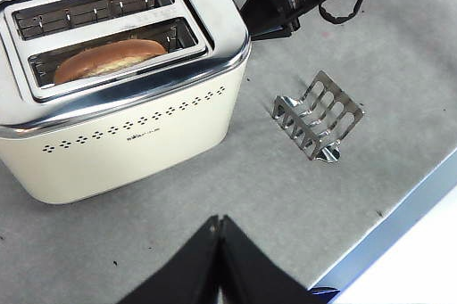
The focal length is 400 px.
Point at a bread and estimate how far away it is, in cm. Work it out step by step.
Position in the image: (110, 57)
Edges: (55, 71), (161, 45)
Size in the image = sqrt((161 - 55)^2 + (71 - 45)^2) = 109 px
Actual size ≈ 8.9 cm
Distance from the camera = focal length * actual size / size in the image = 400 * 8.9 / 109 = 32.7 cm
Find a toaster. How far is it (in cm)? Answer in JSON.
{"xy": [76, 139], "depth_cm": 33.2}
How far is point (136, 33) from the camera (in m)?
0.36
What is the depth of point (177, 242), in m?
0.46
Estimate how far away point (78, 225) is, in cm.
45.2
